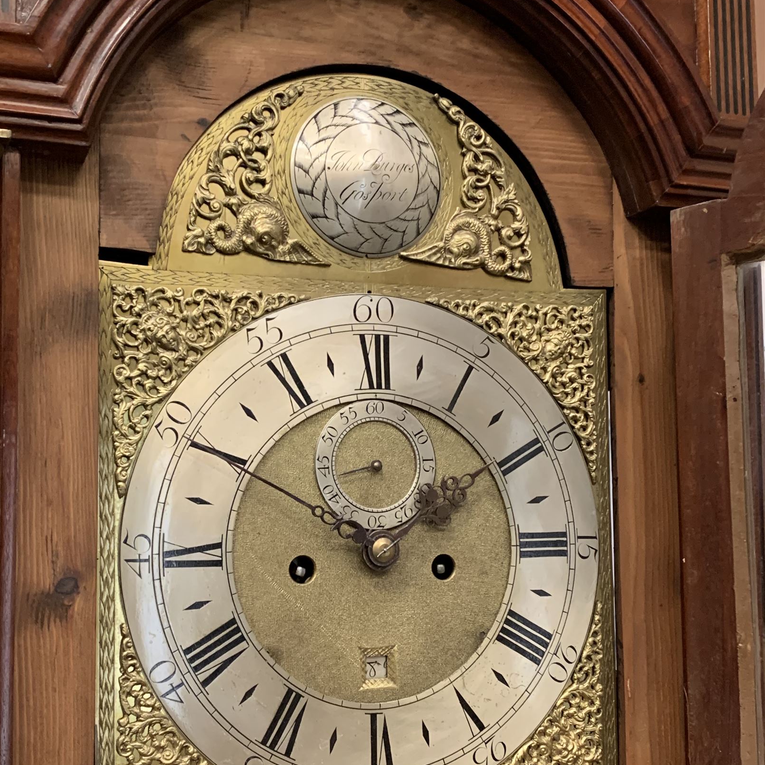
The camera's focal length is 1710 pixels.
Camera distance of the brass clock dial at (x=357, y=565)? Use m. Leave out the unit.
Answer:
0.985
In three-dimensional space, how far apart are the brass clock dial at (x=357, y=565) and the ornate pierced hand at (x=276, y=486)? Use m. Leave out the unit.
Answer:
0.067
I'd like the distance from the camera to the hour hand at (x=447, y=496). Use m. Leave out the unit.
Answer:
0.999
